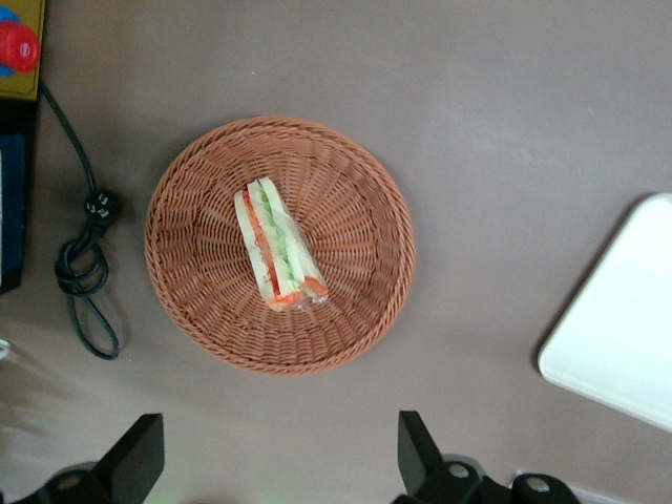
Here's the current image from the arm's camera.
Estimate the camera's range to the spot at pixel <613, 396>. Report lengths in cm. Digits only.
54.2
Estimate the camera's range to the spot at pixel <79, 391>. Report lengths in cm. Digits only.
55.9
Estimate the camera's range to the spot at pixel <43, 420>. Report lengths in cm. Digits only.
57.4
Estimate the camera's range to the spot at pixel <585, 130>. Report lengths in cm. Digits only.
44.8
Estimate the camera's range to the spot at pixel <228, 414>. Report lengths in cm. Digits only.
56.5
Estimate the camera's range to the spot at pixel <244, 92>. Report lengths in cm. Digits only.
44.2
